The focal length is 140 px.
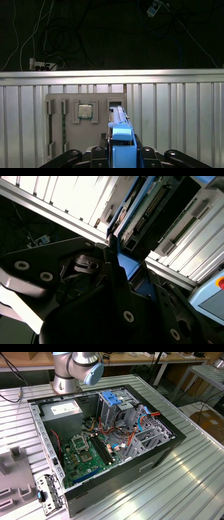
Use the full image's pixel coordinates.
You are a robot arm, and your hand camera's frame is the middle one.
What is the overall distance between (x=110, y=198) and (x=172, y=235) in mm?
182

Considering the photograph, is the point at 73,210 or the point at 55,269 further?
the point at 73,210

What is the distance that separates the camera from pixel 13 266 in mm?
64

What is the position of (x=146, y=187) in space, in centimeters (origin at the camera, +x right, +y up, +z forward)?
(3.3, 6.7, 12.9)

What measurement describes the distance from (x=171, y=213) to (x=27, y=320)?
0.398ft

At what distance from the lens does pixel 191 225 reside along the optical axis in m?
0.331

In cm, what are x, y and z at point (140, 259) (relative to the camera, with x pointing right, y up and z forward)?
(2.7, 0.0, 13.2)

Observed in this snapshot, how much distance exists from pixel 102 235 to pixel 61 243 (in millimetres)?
280

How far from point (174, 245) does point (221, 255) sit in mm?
164

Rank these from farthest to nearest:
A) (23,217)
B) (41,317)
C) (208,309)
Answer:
(23,217), (208,309), (41,317)

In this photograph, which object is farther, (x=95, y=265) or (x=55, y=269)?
(x=95, y=265)

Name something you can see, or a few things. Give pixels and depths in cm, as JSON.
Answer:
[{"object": "disk", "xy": [150, 207], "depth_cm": 11.5}]

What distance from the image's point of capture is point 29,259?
0.071m

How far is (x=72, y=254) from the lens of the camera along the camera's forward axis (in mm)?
93

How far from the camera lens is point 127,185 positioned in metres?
0.299

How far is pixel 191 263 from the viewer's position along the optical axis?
1.330 ft

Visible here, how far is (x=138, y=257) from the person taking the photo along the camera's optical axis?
13.2 cm

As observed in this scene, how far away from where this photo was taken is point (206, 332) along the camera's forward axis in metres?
0.086
